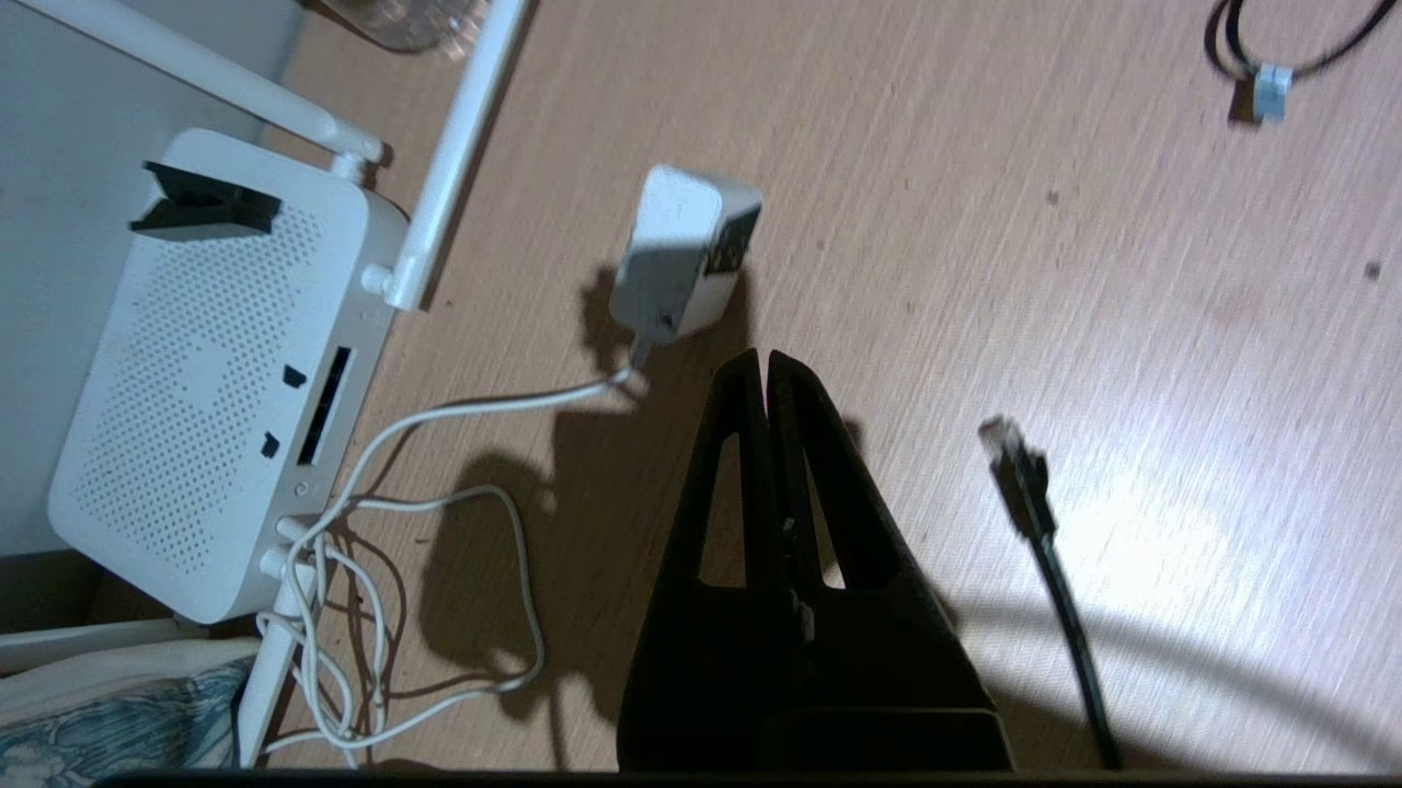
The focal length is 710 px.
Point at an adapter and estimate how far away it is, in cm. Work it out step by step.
Position in the image: (689, 259)
Edge pixels: (656, 344), (709, 175)
Size in the image = √((709 − 656)² + (344 − 175)²) = 177 px
Actual size ≈ 6.0 cm
Distance from the camera = focal length × actual size / size in the image = 710 × 6.0 / 177 = 24.1 cm
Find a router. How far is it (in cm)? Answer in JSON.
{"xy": [220, 371], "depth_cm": 33.2}
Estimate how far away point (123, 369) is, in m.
0.347
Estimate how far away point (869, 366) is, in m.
0.285
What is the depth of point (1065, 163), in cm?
27.1
